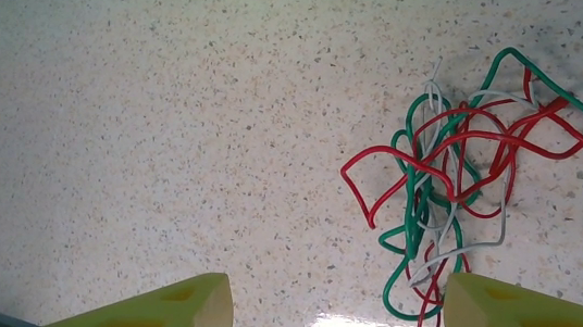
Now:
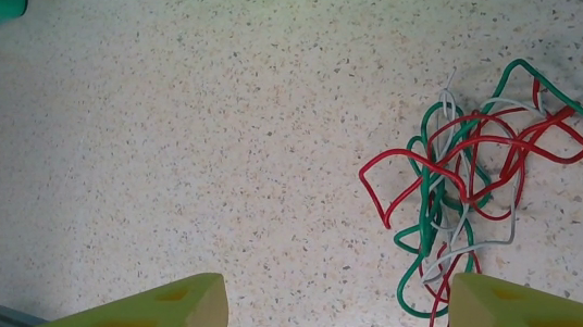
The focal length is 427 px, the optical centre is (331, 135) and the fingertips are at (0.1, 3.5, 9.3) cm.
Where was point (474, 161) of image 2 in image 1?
[462, 156]
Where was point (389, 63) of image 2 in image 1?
[372, 52]
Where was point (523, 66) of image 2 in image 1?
[514, 55]
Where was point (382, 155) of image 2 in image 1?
[366, 152]
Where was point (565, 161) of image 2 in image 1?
[557, 156]
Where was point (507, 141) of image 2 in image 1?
[497, 137]
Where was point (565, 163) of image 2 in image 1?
[557, 158]
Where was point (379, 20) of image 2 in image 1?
[360, 5]
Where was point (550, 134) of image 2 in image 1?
[542, 126]
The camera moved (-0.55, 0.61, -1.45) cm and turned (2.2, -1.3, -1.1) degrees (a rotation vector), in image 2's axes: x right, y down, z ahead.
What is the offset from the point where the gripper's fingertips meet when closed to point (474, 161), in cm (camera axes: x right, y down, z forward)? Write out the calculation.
Match in image 1: (462, 156)
Lens distortion: small
Without the rotation = (462, 156) rotated by (-2.2, 1.3, 1.1) degrees = (472, 175)
Disparity in y = 175 - 161 = 14 px
Pixels from centre = 175 - 135 = 40 px
Depth = (focal length * move down - pixels from centre * move ahead) / disparity = (427 * 0.61 - 40 * (-1.45)) / 14 = (260.47 - (-58)) / 14 = 318.47 / 14 = 22.7 cm
Right of the camera = (x - centre x) * depth / focal length = (474 - 331) * 22.7 / 427 = 7.6 cm
Down from the camera = (y - centre y) * depth / focal length = (161 - 135) * 22.7 / 427 = 1.4 cm
From the fingertips = (right, down, depth) - fingertips = (7.6, 1.4, 22.7) - (0.1, 3.5, 9.3) = (7.5, -2.1, 13.4) cm
Between the fingers? no
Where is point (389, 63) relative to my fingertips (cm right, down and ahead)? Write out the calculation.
Match in image 1: (372, 52)
Lens distortion: small
Without the rotation = (372, 52) rotated by (-2.2, 1.3, 1.1) degrees = (383, 70)
Disparity in y = 70 - 63 = 7 px, too small to triangulate
Estimated depth: about 26.8 cm
Right of the camera = (x - centre x) * depth / focal length = (389 - 331) * 26.8 / 427 = 3.6 cm
Down from the camera = (y - centre y) * depth / focal length = (63 - 135) * 26.8 / 427 = -4.5 cm
From the fingertips = (right, down, depth) - fingertips = (3.6, -4.5, 26.8) - (0.1, 3.5, 9.3) = (3.5, -8.0, 17.5) cm
Between the fingers? no
